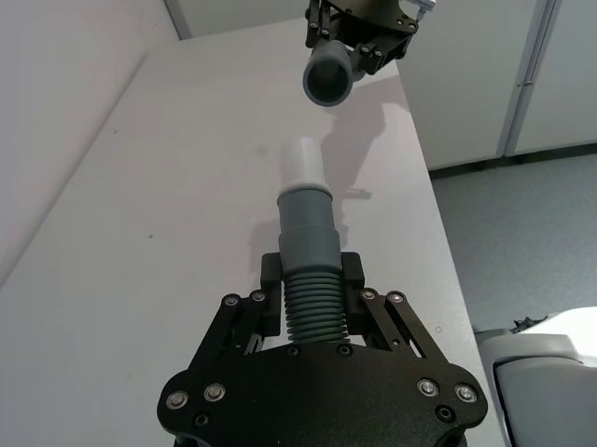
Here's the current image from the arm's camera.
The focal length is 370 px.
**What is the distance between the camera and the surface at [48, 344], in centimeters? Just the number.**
31.5

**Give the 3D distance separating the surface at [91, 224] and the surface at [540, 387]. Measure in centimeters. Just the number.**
69.9

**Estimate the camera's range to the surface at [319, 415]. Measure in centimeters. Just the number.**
8.7

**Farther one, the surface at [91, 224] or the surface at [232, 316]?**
surface at [91, 224]

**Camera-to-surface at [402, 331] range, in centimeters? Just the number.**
13.7

